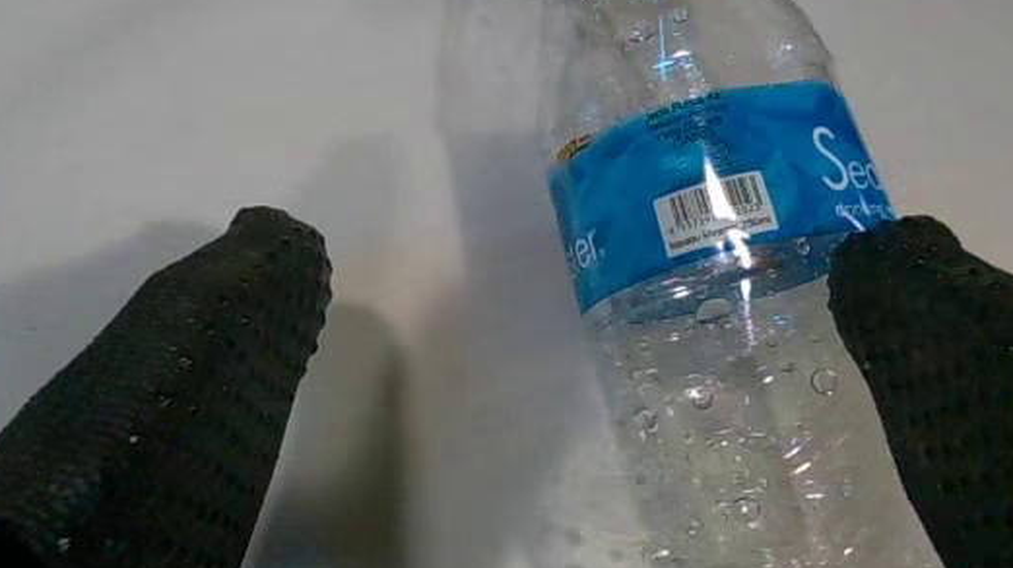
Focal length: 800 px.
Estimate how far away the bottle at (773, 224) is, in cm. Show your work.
Actual span ≈ 4.8 cm
Edges: (568, 271), (886, 199)
Apparent span = sqrt((886 - 568)^2 + (271 - 199)^2) = 326 px
Distance = focal length * actual span / apparent span = 800 * 4.8 / 326 = 11.8 cm
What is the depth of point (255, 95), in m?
0.14
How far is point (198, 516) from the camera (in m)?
0.06
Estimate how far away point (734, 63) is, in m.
0.12
